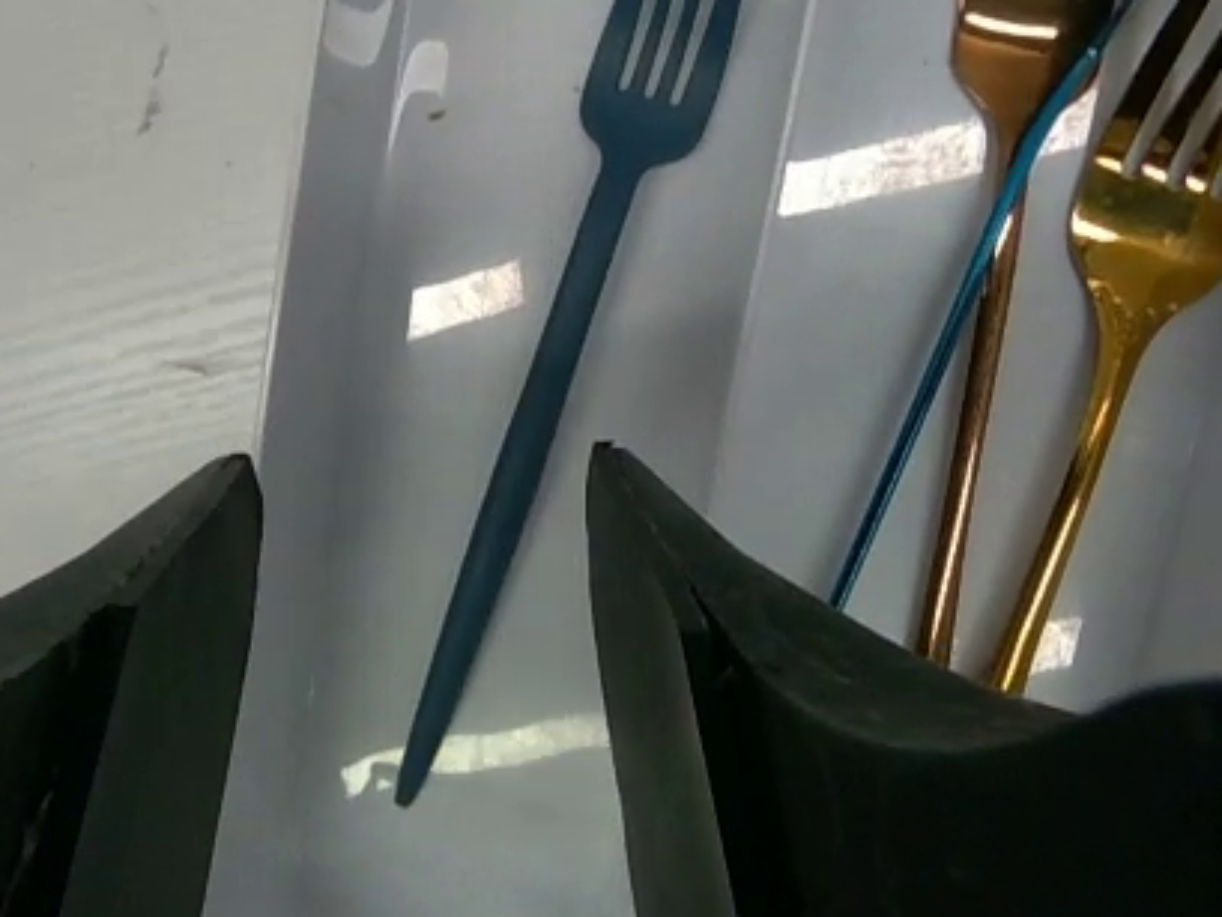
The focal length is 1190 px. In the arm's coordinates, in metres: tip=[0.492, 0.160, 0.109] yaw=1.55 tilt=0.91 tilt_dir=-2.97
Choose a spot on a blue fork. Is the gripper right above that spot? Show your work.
Blue fork: pixel (646, 109)
Spot straight below the gripper: (525, 433)
Offset right in the picture ≈ 0.024 m
Offset up in the picture ≈ 0.058 m
Picture right, in the arm's axes = (cos(yaw), sin(yaw)) = (cos(1.55), sin(1.55)) = (0.021, 1.000)
Picture up, in the arm's axes = (-sin(yaw), cos(yaw)) = (-1.000, 0.021)
Move = offset right · picture right + offset up · picture up = 0.024 · (0.021, 1.000) + 0.058 · (-1.000, 0.021) = (-0.057, 0.025) m
Target = tip + move = (0.492, 0.160) + (-0.057, 0.025) = (0.435, 0.185) m
Distance to move = √((-0.057)² + 0.025²) = 0.062 m
Lined up (within 0.02 m)? 0.062 ≥ 0.02, so no
